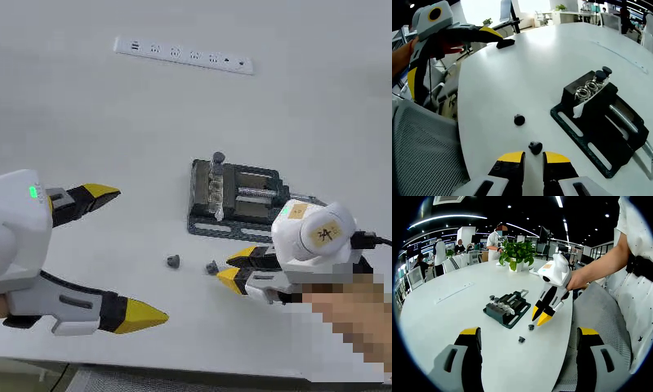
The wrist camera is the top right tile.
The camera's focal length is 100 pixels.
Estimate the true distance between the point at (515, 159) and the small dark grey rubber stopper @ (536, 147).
Just about 4.5 cm.
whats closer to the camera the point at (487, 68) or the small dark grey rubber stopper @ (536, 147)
The small dark grey rubber stopper @ (536, 147) is closest.
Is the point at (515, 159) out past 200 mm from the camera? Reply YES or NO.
NO
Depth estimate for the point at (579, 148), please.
Its depth is about 12.1 cm.
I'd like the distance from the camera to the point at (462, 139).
Its depth is about 17.9 cm.
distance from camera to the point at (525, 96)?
Roughly 21.3 cm.
